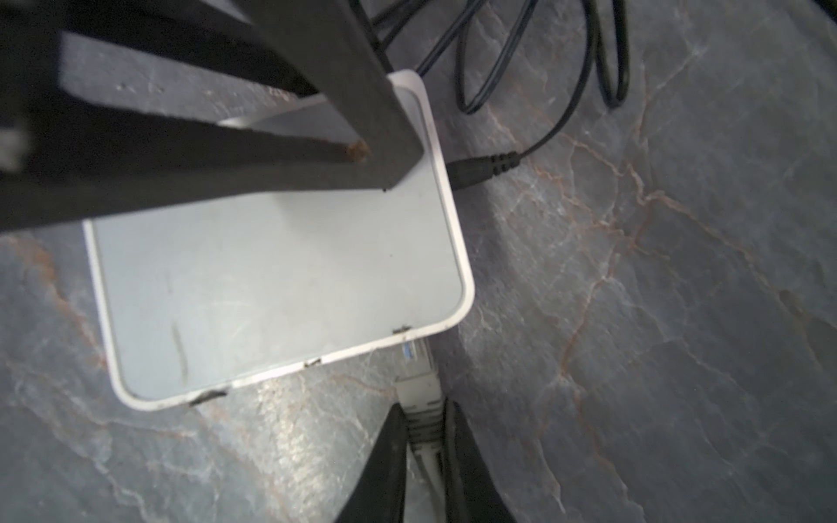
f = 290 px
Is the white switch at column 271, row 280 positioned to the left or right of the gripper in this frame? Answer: left
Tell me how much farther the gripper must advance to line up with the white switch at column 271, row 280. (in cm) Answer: roughly 0.9 cm
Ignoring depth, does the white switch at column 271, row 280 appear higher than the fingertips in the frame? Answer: yes
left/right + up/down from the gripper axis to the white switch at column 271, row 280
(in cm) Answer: left: 4.1 cm, up: 4.4 cm
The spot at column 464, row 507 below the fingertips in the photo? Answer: yes
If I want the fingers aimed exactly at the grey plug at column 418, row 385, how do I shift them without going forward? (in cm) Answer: left: 0.0 cm, up: 1.5 cm
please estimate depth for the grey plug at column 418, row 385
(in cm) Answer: roughly 8.6 cm
